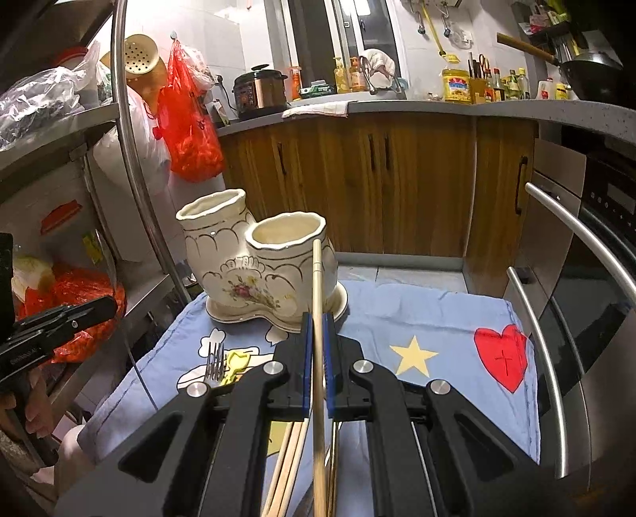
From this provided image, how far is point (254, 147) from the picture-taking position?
1.040 meters

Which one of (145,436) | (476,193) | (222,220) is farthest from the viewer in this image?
(476,193)

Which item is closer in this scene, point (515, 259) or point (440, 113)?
point (515, 259)

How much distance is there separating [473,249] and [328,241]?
91.4cm

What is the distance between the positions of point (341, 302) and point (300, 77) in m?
1.697

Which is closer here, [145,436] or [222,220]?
[145,436]

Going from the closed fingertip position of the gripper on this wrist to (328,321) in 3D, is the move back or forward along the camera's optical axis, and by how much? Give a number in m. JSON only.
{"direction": "back", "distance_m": 0.019}

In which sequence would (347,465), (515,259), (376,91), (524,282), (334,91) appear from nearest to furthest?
(347,465)
(524,282)
(515,259)
(376,91)
(334,91)

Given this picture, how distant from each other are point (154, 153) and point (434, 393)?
863mm

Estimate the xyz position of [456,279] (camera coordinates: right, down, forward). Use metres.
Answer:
(0.685, 0.090, 1.038)

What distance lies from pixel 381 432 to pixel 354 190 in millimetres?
1048

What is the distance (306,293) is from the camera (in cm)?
23.2

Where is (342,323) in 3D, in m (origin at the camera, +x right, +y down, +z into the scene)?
(0.032, 0.071, 0.271)

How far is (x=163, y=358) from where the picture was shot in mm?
250

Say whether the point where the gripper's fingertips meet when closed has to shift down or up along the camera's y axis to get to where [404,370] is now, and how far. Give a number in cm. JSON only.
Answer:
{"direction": "down", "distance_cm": 6.9}

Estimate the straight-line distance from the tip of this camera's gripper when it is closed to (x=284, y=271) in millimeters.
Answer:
99

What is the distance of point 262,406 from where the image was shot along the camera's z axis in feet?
0.204

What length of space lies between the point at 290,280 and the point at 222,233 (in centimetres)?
8.3

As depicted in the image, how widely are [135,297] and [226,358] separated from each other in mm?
378

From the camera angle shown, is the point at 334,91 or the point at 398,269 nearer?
the point at 398,269

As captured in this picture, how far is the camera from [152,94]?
63.9 centimetres

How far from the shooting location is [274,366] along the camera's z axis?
0.079 m

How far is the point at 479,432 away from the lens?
4.5cm

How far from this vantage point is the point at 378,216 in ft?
3.467

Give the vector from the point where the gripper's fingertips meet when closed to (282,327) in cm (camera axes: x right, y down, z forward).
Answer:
(-3.6, 3.5, 12.7)

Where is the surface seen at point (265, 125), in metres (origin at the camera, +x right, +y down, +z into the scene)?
(-0.221, -0.606, 0.964)

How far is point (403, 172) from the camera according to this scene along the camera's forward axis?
911mm
